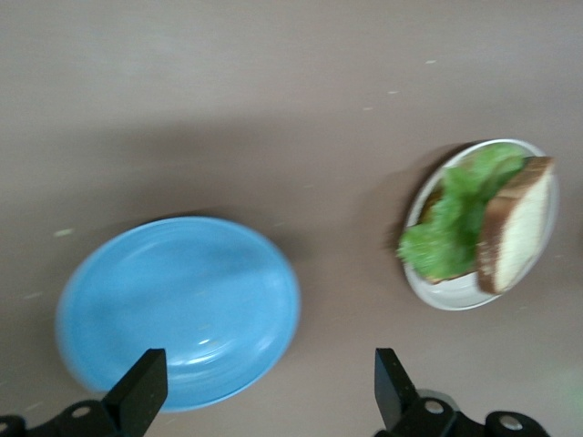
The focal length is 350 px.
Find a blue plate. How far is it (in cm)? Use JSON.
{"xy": [178, 305], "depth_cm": 32.8}
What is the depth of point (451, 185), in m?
0.35
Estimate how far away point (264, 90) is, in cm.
29.4
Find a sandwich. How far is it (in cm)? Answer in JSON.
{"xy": [492, 228], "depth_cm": 32.6}
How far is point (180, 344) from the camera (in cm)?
34.1
